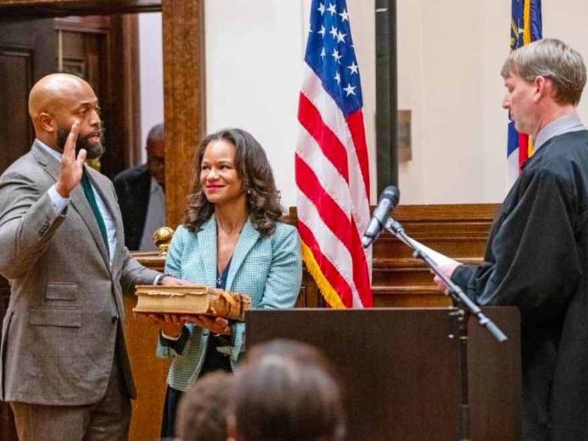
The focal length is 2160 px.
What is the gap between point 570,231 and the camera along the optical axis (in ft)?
20.0

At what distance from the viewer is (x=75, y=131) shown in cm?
700

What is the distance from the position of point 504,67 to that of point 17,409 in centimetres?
200

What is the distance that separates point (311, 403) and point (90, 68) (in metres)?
11.6

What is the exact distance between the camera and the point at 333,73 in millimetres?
8815

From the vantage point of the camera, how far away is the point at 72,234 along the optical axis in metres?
7.06

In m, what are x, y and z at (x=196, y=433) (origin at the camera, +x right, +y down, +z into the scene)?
(-0.15, 0.34, 3.41)

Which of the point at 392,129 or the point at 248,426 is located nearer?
the point at 248,426

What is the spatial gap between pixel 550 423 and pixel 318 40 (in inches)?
119

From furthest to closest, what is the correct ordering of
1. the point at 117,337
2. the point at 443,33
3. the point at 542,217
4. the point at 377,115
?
1. the point at 443,33
2. the point at 377,115
3. the point at 117,337
4. the point at 542,217

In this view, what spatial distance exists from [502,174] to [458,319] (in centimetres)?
662

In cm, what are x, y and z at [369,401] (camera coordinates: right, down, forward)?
(21, 50, 595)

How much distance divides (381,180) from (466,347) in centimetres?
453

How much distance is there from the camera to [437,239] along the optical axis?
29.9 ft

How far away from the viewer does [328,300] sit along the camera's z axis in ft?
27.7

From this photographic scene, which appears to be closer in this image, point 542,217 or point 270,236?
point 542,217

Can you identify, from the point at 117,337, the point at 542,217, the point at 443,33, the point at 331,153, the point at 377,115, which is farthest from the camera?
the point at 443,33

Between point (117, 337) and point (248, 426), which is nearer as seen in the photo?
point (248, 426)

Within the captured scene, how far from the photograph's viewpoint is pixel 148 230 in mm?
12200

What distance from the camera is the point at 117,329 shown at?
7274 millimetres

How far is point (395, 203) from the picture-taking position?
19.6 feet

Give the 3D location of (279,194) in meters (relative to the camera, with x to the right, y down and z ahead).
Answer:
(-0.05, -0.10, 7.80)

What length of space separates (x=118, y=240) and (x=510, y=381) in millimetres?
1930
